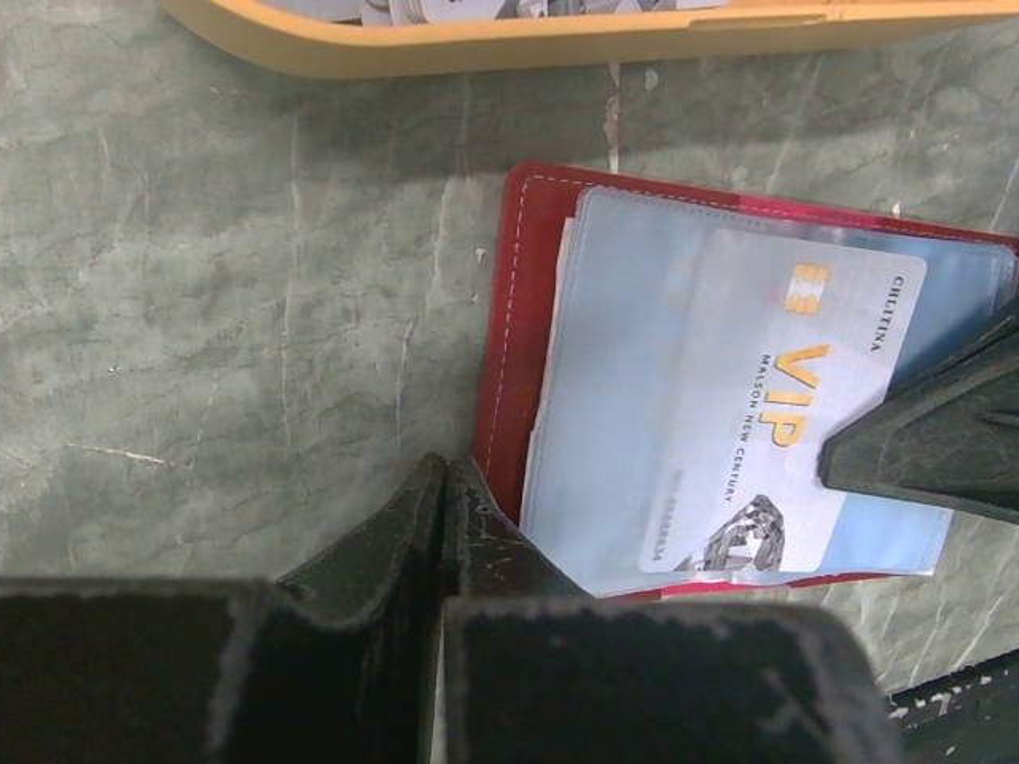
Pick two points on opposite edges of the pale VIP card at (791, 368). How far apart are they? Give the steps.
Actual size ≈ 8.3 cm
Endpoints: (753, 568), (815, 244)
Apparent size = √((815 − 753)² + (568 − 244)²) = 330 px
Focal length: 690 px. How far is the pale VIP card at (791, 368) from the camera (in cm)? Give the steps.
Depth = focal length × actual size ÷ apparent size = 690 × 8.3 ÷ 330 = 17.4 cm
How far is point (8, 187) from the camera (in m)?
0.113
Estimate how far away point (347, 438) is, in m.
0.144
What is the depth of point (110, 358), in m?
0.125
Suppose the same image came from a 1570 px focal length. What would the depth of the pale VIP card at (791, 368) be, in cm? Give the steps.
Depth = focal length × actual size ÷ apparent size = 1570 × 8.3 ÷ 330 = 39.5 cm
